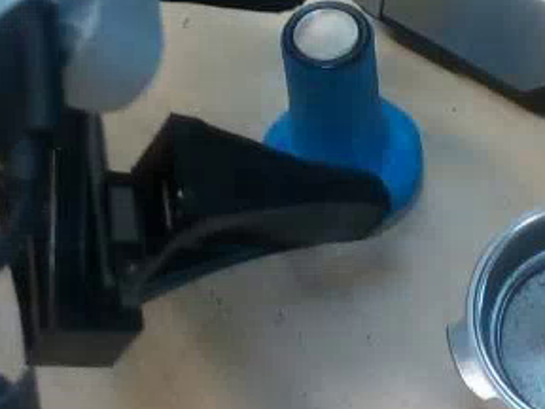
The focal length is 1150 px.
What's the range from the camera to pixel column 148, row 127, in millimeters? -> Somewhere near 386 mm.
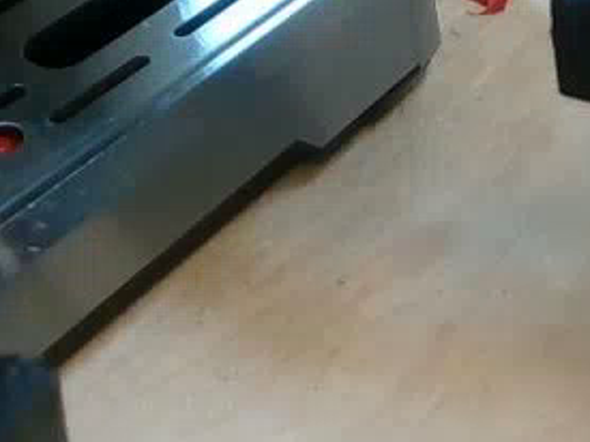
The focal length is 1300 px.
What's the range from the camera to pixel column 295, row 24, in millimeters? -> Somewhere near 384 mm.
